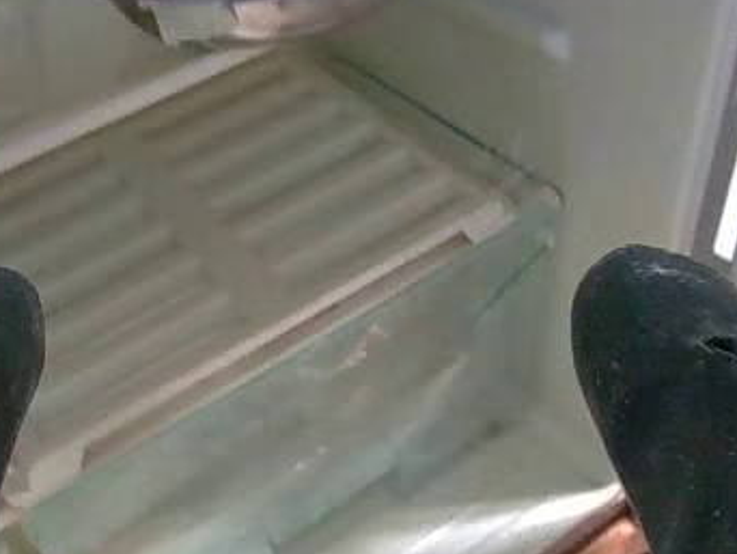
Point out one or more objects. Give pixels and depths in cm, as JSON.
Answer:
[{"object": "ribbed crisper cover", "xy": [205, 244], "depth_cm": 51.1}]

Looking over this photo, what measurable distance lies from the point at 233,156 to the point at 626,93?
24.0cm

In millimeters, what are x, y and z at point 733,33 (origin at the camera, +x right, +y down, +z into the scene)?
(163, -110, 418)

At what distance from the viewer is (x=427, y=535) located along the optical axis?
0.649 metres

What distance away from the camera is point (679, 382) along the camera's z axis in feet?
0.272

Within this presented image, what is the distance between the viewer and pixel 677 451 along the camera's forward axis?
0.277ft

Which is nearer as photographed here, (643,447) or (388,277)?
(643,447)

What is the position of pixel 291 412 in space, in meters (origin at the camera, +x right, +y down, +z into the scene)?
(-0.046, 0.081, 0.522)

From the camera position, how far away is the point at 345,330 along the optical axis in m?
0.499

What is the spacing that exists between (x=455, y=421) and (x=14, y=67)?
16.98 inches

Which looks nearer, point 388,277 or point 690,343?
point 690,343

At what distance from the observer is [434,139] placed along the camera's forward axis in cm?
57.1

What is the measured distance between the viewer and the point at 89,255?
0.511 meters

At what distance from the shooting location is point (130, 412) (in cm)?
43.2

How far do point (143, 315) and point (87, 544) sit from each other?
129 mm

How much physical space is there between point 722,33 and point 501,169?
16.6 centimetres

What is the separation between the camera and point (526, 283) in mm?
602

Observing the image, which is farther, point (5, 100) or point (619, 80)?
point (619, 80)
